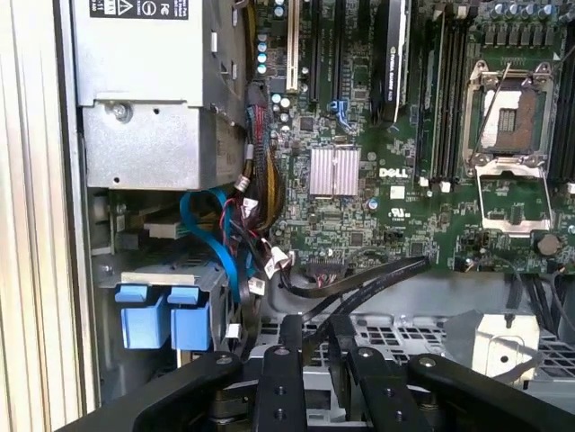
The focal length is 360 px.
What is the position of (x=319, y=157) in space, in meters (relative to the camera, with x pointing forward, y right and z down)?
(0.319, 0.028, -0.055)

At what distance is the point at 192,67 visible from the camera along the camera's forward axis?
0.179 meters

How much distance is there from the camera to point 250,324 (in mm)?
245

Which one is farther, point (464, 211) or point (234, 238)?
point (464, 211)

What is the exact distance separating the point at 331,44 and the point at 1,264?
0.948 feet

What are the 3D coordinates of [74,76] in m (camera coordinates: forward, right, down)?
(0.179, -0.109, -0.073)

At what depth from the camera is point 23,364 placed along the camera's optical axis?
20.2 centimetres

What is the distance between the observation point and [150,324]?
8.32 inches

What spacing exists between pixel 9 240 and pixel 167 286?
0.088 metres

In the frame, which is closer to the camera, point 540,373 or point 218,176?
point 218,176

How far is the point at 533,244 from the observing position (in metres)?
0.335

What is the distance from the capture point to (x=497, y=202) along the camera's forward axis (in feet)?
1.081

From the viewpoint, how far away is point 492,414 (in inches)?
3.25

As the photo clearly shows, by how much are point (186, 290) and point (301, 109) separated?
19.3 centimetres

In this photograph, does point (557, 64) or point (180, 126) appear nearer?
point (180, 126)

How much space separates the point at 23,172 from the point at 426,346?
0.327 meters

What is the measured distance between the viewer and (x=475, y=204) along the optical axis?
330 millimetres
